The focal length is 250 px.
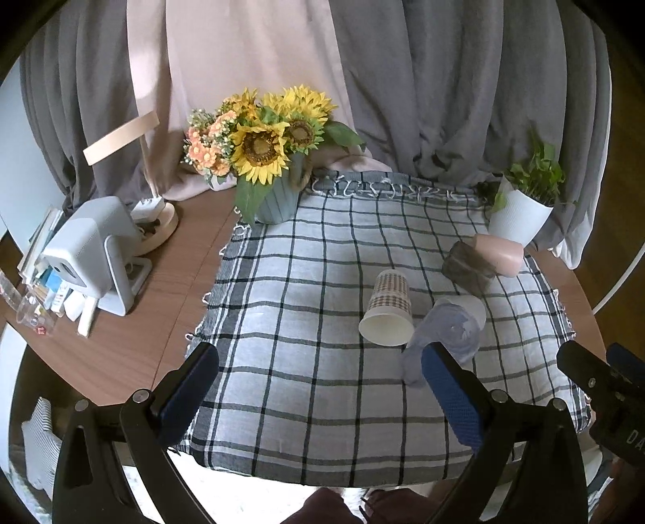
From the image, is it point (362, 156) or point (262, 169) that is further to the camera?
point (362, 156)

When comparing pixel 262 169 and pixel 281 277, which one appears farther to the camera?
pixel 281 277

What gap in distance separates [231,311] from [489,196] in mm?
664

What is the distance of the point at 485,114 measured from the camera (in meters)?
0.354

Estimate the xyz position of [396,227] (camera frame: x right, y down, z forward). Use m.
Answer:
(0.158, -0.096, 0.494)

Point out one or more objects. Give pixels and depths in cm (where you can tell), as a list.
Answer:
- checked cloth (306, 323): 35.9 cm
- wooden table (121, 355): 31.0 cm
- white plant pot (518, 218): 39.1 cm
- plaid paper cup (388, 308): 29.5 cm
- white cup (472, 306)
- sunflower vase (278, 198): 45.7 cm

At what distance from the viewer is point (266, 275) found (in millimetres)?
419

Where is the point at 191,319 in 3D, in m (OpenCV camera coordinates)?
(-0.211, 0.075, 0.366)

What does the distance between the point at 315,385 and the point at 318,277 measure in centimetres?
18.1

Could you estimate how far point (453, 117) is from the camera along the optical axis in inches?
16.53

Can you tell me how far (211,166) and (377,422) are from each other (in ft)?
1.347

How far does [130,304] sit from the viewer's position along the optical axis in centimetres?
35.6

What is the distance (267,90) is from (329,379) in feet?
1.856

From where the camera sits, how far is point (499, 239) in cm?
39.0

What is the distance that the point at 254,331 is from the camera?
0.349 m

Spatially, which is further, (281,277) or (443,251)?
(443,251)

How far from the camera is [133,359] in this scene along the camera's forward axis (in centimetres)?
30.8

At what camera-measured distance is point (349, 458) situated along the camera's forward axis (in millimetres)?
234
